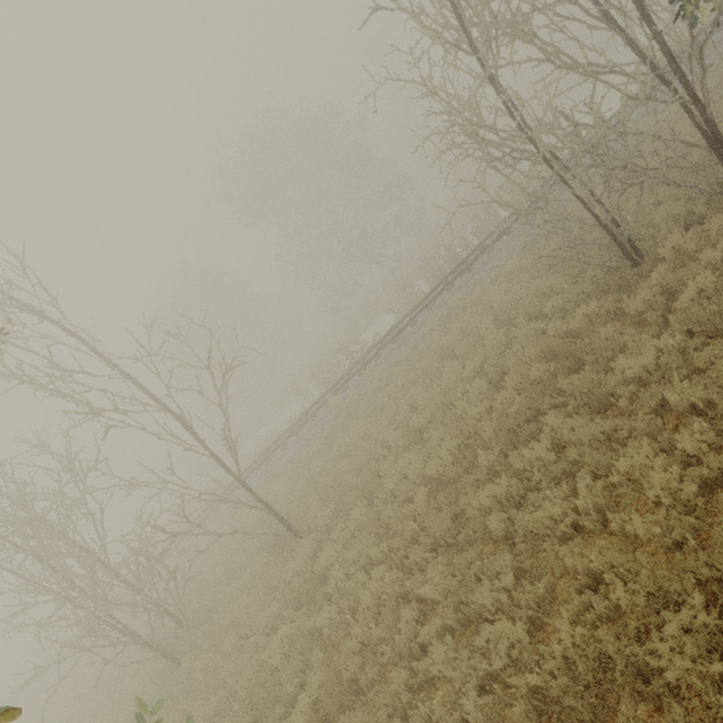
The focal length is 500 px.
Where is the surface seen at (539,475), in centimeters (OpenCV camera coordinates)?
(255, 166, 741)

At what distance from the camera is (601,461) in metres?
6.69

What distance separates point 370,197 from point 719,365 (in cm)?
3488

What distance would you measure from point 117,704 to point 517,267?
59.4 feet

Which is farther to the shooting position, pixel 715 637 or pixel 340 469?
pixel 340 469

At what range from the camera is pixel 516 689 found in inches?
209

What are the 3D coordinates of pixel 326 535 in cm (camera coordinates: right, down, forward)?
(-89, 424, 1208)

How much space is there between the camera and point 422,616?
7264 millimetres

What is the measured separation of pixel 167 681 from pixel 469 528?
9.46 meters

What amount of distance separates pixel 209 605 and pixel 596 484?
12768 millimetres

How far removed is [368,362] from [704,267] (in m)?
14.0

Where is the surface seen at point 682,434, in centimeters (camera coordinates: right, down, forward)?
(372, 86, 609)

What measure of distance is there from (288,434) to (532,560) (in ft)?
58.6

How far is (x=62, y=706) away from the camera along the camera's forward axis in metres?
18.9

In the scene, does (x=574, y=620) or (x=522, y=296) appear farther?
(x=522, y=296)

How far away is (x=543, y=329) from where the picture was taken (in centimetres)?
1182

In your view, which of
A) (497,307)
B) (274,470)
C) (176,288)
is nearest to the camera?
(497,307)

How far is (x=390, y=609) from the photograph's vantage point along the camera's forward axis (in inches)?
312

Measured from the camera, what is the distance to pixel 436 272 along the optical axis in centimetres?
2446

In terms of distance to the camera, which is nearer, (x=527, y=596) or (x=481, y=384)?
(x=527, y=596)

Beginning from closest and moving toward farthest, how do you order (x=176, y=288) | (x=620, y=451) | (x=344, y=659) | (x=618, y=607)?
(x=618, y=607) < (x=620, y=451) < (x=344, y=659) < (x=176, y=288)

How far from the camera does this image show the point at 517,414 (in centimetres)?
966

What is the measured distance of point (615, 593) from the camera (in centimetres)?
539
